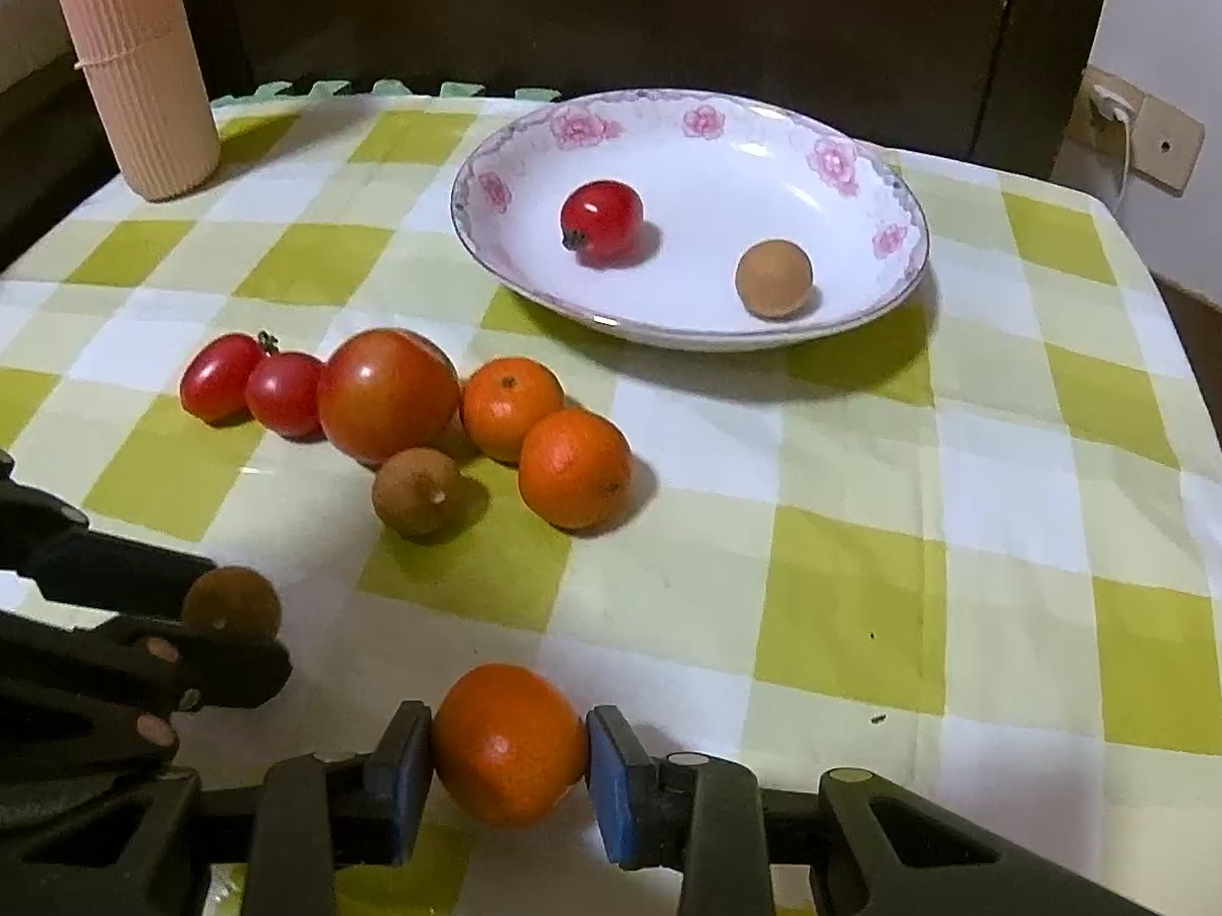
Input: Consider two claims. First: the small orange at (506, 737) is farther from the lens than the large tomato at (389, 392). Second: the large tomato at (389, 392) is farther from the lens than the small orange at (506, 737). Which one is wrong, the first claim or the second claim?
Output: the first claim
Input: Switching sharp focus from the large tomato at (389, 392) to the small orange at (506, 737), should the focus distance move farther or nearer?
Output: nearer
